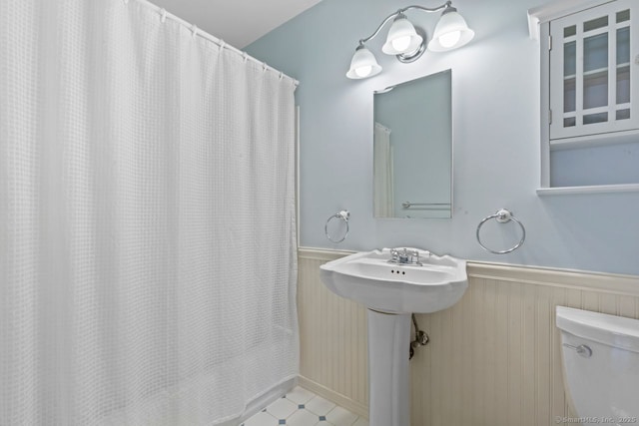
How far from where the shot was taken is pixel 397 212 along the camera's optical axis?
4.58ft

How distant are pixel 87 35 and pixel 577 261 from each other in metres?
1.84

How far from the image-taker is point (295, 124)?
5.82 ft

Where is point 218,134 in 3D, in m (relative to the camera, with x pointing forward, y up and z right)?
(1.34, 0.37, -0.48)

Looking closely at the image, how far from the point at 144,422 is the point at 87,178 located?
3.06 feet

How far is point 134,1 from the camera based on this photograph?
1050 millimetres

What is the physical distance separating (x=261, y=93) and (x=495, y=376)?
1696mm

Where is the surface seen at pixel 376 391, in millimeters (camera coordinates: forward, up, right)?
(1181, -739, 237)

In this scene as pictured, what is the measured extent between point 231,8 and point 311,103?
75 cm

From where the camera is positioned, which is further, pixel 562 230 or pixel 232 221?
pixel 232 221

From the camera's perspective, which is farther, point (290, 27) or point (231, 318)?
point (290, 27)

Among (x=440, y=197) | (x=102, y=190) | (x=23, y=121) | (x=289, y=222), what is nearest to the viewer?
(x=23, y=121)

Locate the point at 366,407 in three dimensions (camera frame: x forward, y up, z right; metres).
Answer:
(1.47, -1.00, 0.24)

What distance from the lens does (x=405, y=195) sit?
54.3 inches

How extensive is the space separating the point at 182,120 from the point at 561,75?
1452mm

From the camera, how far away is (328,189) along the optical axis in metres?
1.64

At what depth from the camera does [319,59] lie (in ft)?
5.51

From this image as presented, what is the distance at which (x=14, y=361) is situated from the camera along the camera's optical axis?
80 cm

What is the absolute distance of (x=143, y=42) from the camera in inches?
42.9

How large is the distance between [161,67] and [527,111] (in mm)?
1433

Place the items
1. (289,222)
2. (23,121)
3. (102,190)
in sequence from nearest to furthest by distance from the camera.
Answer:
1. (23,121)
2. (102,190)
3. (289,222)

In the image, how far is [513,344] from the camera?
110cm

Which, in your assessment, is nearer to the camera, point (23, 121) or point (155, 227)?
point (23, 121)
